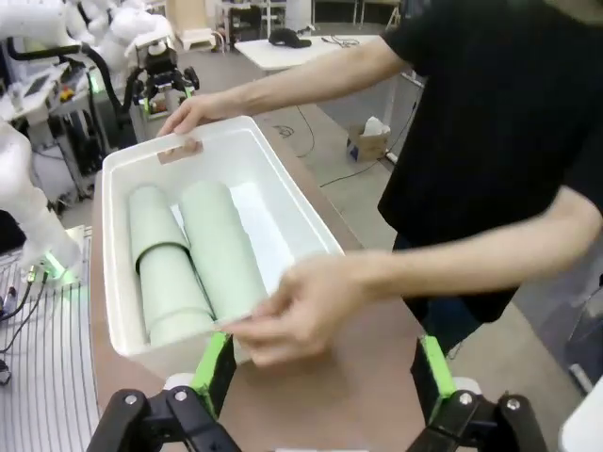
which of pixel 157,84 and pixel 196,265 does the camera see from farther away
pixel 157,84

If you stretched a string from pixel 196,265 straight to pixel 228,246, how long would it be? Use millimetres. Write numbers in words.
fifty-two millimetres

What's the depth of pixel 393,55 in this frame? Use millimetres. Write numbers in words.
five hundred forty-two millimetres

